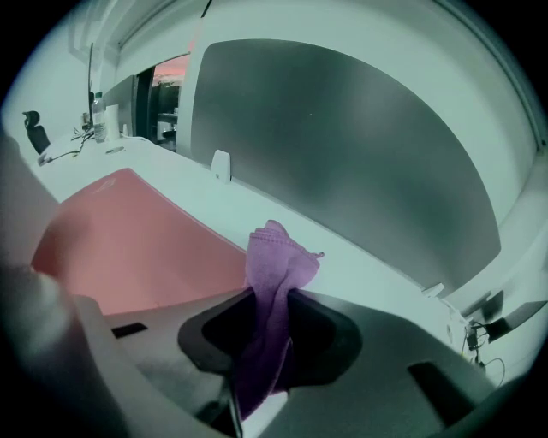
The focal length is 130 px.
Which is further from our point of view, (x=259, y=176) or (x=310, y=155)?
(x=259, y=176)

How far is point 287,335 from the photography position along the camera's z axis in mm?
90

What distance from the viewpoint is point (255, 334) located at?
9.2 centimetres

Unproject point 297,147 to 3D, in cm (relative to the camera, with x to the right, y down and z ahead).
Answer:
(3.2, -10.7, 16.6)

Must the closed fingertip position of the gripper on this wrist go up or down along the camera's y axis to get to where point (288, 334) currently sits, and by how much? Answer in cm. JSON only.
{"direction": "down", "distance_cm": 4.1}

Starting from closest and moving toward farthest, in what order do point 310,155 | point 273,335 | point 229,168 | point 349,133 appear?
1. point 273,335
2. point 349,133
3. point 310,155
4. point 229,168

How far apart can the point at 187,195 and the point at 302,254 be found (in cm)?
19.5

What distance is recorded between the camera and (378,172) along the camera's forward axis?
0.141 m

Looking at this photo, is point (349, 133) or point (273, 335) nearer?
point (273, 335)

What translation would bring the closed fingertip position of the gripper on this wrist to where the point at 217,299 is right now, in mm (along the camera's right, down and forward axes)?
(-31, -3, -33)

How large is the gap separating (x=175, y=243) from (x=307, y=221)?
0.203 metres

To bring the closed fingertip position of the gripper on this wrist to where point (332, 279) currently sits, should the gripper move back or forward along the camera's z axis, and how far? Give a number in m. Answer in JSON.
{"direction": "forward", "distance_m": 0.053}

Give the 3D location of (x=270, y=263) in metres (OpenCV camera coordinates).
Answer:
(-0.004, 0.033, 0.102)

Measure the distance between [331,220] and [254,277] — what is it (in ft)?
0.547

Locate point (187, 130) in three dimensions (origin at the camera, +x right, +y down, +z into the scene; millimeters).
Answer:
(-426, -459, 487)

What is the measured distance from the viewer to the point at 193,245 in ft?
0.434

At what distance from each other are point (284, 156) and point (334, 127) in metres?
0.080

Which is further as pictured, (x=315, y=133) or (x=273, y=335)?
(x=315, y=133)

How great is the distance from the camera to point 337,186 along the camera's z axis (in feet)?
0.579

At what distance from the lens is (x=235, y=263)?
136 millimetres

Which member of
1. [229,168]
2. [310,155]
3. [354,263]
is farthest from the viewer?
[229,168]

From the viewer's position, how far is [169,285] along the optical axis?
0.094 metres

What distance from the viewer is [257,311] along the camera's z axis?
9.5 centimetres

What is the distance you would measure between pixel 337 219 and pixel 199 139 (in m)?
0.301

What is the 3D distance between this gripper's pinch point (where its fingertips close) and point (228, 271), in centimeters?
4.5

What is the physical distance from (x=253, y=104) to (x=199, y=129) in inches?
4.95

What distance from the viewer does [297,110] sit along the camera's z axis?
13.6cm
